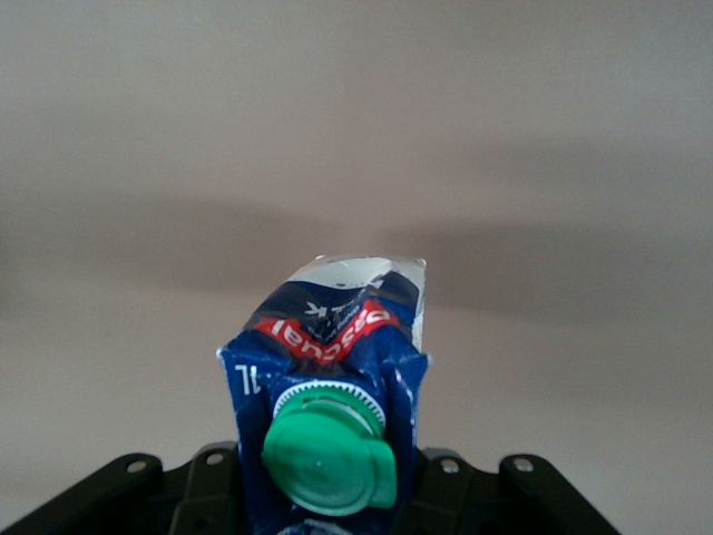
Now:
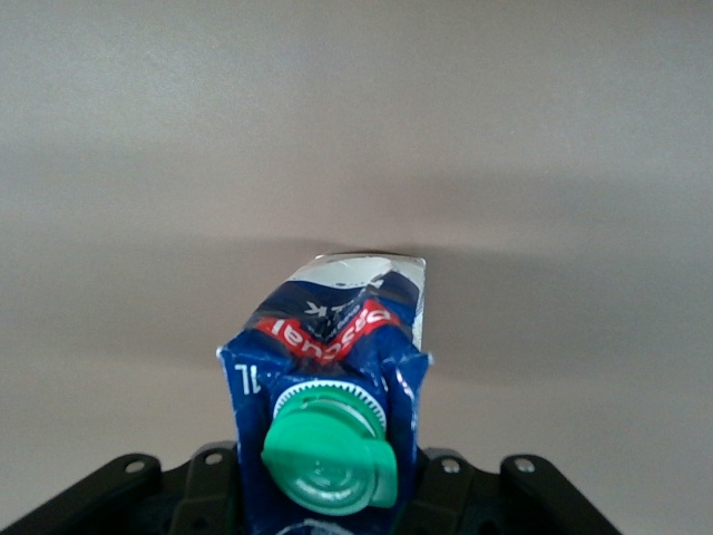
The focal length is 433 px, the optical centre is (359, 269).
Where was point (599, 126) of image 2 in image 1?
[576, 36]
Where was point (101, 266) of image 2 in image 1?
[199, 144]
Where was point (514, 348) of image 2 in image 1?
[504, 214]
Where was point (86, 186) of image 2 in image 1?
[190, 80]
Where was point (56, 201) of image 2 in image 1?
[168, 92]
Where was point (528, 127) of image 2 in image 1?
[522, 36]
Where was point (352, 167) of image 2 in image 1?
[388, 67]
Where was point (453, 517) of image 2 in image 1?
on the gripper
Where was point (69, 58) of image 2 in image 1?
out of view
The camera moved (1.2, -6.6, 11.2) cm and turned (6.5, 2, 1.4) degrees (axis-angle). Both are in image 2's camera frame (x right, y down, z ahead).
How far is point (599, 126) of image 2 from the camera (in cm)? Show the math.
Same point in image 1: (576, 36)
Lens distortion: small
With the camera's turn undone = (576, 36) rotated by (-6.5, -2, -1.4) degrees = (542, 94)
Disparity in x = 542 - 599 = -57 px
Pixels from centre = 542 - 359 = 183 px
Depth = (focal length · move right - pixels from centre · move ahead) / disparity = (433 · 1.2 - 183 · 11.2) / (-57) = (519.6 - 2049.6) / (-57) = -1530 / (-57) = 26.8 cm
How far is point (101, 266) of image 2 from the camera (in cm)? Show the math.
Same point in image 1: (199, 144)
Lens distortion: small
With the camera's turn undone = (199, 144) rotated by (-6.5, -2, -1.4) degrees = (184, 198)
Disparity in x = 184 - 101 = 83 px
Pixels from centre = 184 - 359 = -175 px
Depth = (focal length · move right - pixels from centre · move ahead) / disparity = (433 · 1.2 - (-175) · 11.2) / 83 = (519.6 - (-1960)) / 83 = 2479.6 / 83 = 29.9 cm
